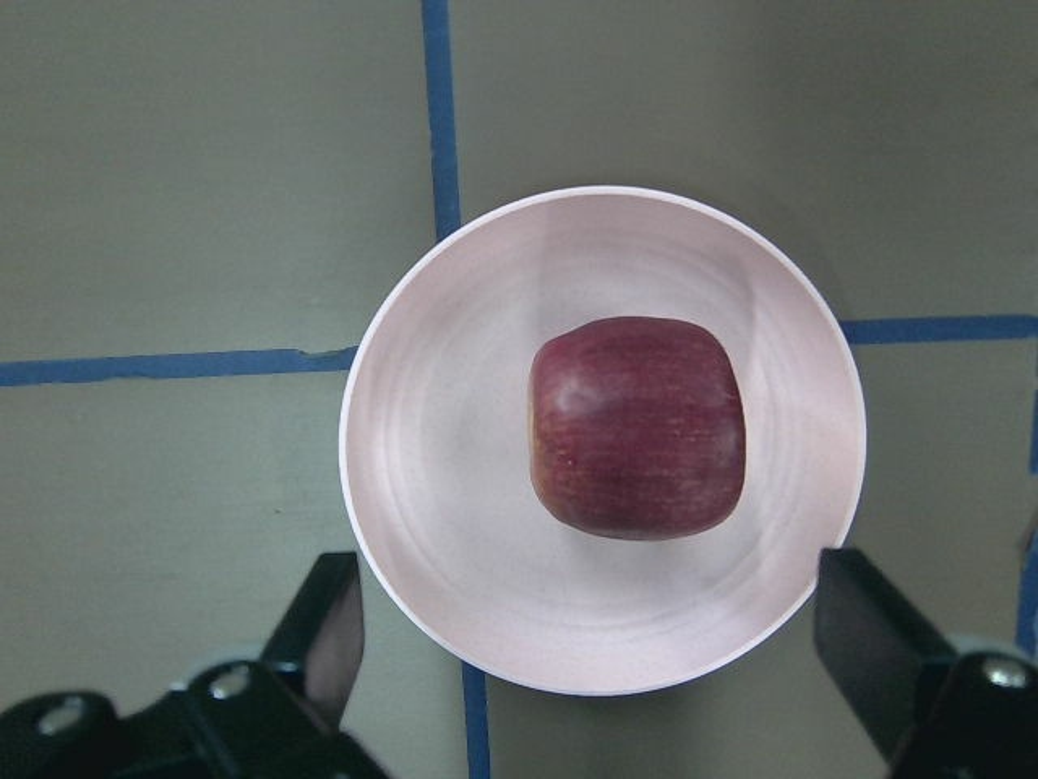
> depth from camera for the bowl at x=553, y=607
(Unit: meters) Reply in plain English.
From the lens, the bowl at x=553, y=607 is about 0.318 m away.
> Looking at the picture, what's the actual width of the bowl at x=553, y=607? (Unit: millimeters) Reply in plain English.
The physical width of the bowl at x=553, y=607 comes out to 197 mm.
